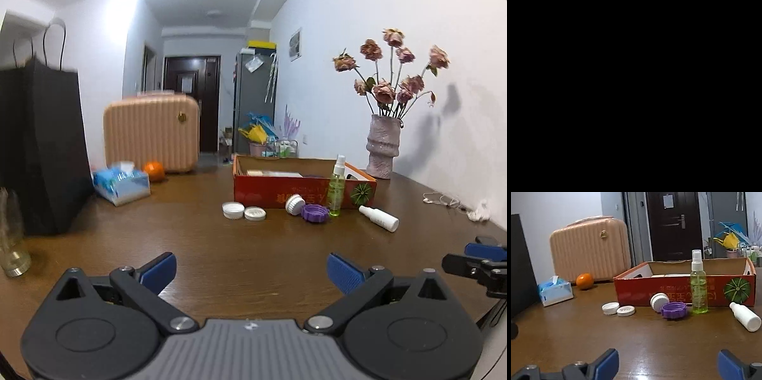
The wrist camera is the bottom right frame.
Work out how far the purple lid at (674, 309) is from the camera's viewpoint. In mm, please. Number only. 443
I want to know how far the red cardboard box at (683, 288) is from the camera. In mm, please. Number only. 491
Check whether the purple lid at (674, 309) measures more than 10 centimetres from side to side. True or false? False
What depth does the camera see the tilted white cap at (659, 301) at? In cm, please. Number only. 47.3
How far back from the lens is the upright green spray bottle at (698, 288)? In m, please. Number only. 0.444
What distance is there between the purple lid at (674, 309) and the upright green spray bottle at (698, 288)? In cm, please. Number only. 6.4
